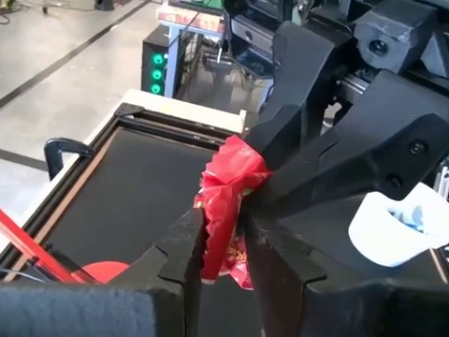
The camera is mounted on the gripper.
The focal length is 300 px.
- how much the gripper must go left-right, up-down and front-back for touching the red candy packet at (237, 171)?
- Move the gripper 0.3 centimeters to the right, 1.8 centimeters up and 0.5 centimeters forward.
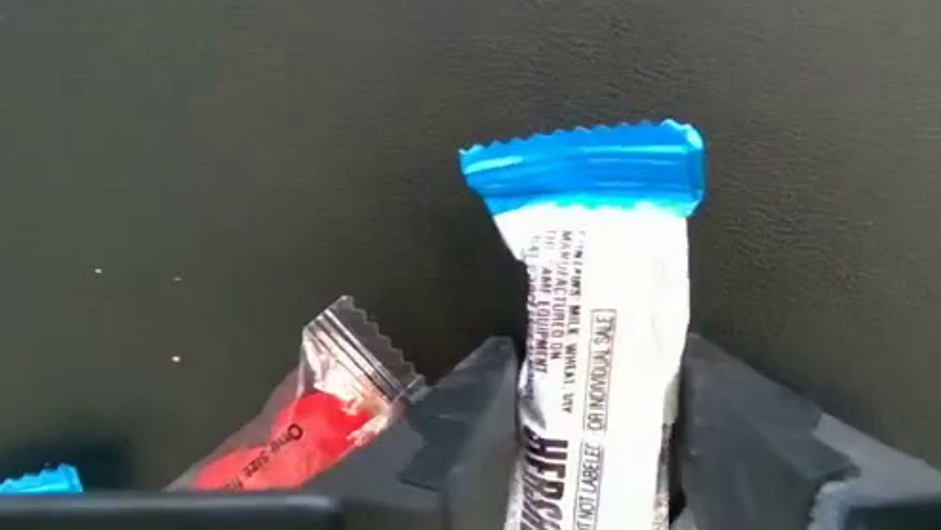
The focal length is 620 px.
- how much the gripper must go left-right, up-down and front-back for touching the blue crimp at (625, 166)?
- Move the gripper 0.1 centimeters to the right, 3.8 centimeters up and 1.5 centimeters back.
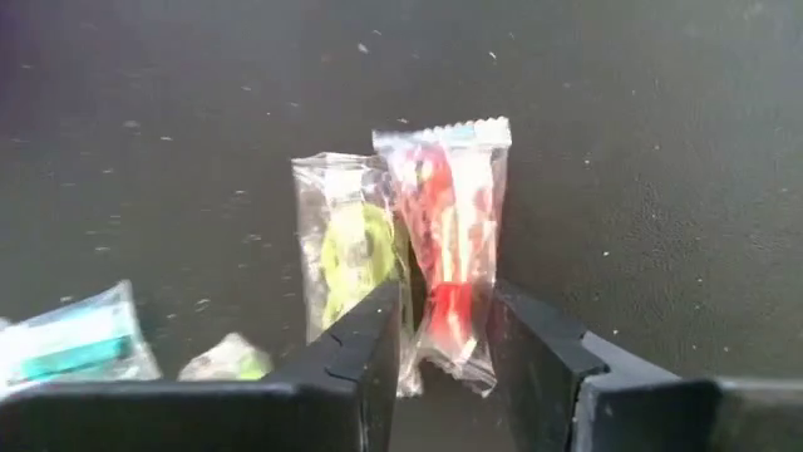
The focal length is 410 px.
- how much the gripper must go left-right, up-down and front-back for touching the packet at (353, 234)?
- Move the gripper 2.6 centimeters to the left, 1.5 centimeters up and 0.6 centimeters forward.
